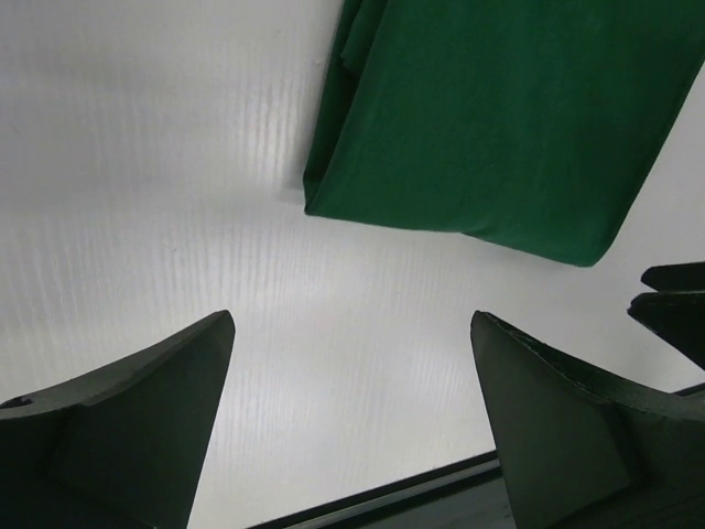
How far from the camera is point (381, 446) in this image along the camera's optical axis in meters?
0.329

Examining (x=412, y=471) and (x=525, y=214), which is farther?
(x=412, y=471)

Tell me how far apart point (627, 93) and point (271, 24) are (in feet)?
0.699

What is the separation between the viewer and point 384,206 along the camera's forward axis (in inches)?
8.48

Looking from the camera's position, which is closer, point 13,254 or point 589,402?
point 589,402

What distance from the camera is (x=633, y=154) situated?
0.283 m

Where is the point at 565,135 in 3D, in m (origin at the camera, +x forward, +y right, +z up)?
(0.247, 0.121, 0.078)

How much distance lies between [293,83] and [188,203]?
0.247 ft

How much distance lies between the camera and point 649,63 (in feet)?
0.846

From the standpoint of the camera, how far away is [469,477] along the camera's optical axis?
1.320 feet

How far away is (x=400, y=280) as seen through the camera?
0.276 meters

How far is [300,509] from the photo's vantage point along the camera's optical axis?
0.317 metres

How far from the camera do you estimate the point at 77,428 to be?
67 mm

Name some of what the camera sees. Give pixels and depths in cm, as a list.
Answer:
- shirt (496, 121): 21.7 cm

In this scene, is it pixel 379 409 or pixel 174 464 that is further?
pixel 379 409

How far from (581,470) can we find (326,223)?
0.595 ft

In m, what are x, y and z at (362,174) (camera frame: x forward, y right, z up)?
(0.202, 0.004, 0.045)

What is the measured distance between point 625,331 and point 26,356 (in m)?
0.473
